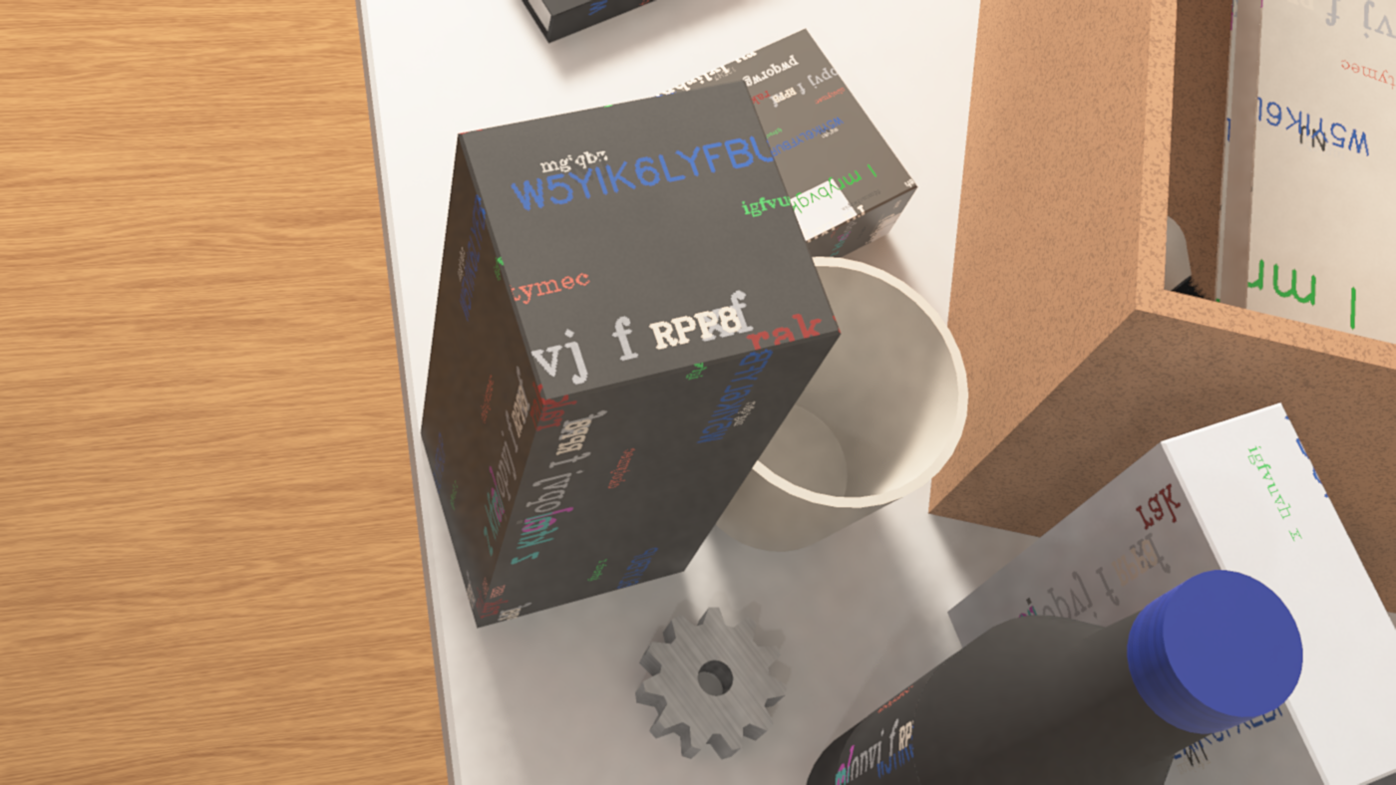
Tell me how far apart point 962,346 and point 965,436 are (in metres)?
0.042

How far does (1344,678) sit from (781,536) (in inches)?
7.44

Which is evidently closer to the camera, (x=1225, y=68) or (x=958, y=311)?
(x=958, y=311)

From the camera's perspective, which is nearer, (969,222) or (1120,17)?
(1120,17)

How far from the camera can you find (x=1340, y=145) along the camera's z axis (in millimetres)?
578

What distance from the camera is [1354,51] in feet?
1.941

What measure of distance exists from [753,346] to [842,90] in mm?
247

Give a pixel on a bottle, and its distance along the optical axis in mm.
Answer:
(1082, 694), 375 mm

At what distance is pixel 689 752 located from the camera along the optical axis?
1.766 feet

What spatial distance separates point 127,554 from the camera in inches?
50.65

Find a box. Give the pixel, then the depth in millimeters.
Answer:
[611,342], 378 millimeters

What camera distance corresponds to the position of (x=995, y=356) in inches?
21.81

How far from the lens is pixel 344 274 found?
4.612ft

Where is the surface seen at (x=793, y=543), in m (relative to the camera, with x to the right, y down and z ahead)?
(0.031, 0.049, 0.561)

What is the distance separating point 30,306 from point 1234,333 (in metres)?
1.120

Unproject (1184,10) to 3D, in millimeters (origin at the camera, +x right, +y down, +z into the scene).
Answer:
(198, -155, 696)

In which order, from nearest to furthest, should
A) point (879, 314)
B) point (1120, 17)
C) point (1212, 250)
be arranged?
point (1120, 17), point (879, 314), point (1212, 250)

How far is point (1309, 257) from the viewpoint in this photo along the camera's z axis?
0.562m

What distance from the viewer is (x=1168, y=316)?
44.0cm
